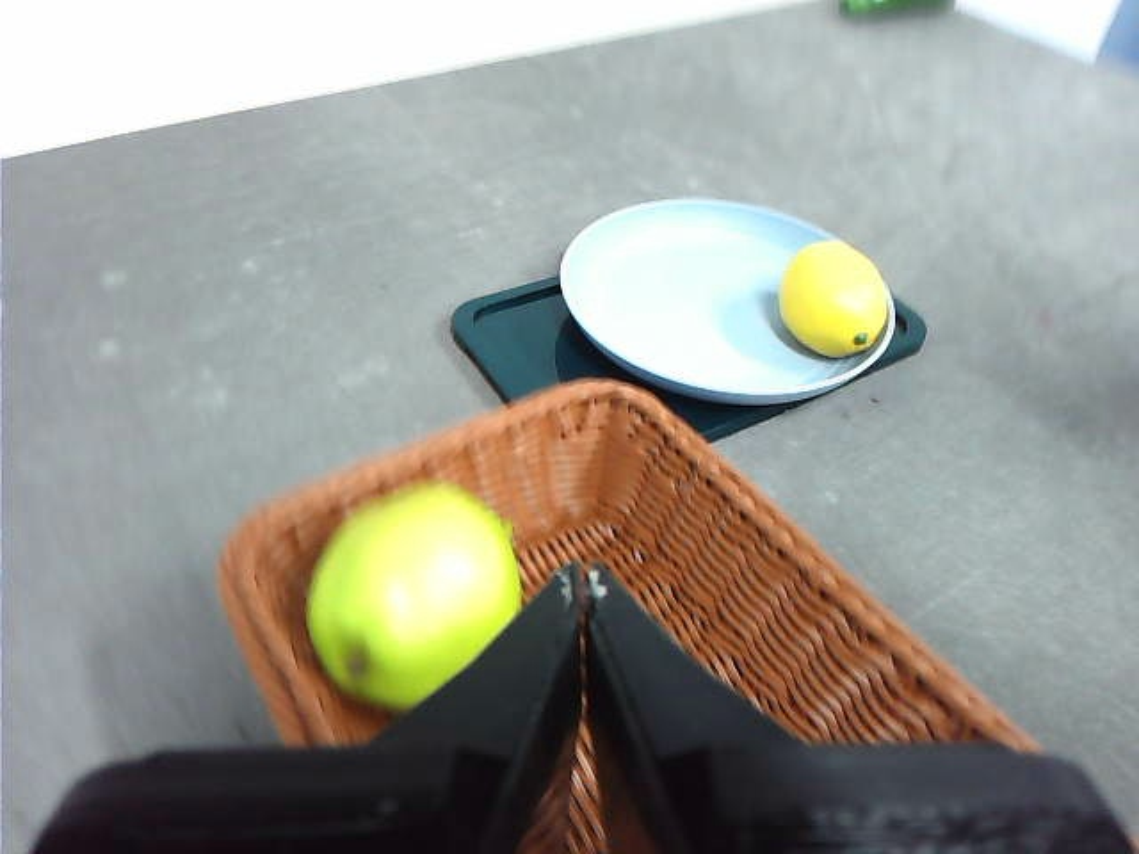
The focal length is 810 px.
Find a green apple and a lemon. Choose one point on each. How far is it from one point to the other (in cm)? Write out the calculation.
Green apple: pixel (417, 586), depth ≈ 27.1 cm
Lemon: pixel (832, 289), depth ≈ 45.8 cm
Gap in the image plane ≈ 23.6 cm
Depth gap = 45.8 − 27.1 = 18.7 cm
Total distance = √(gap in the image plane² + depth gap²) = √(23.6² + 18.7²) = 30.1 cm
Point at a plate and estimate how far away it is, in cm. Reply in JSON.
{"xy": [670, 283], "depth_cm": 53.2}
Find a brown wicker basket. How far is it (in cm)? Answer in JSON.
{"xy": [598, 475], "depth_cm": 38.3}
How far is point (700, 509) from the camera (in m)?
0.345
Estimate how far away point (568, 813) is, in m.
0.284
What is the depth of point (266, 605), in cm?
28.1
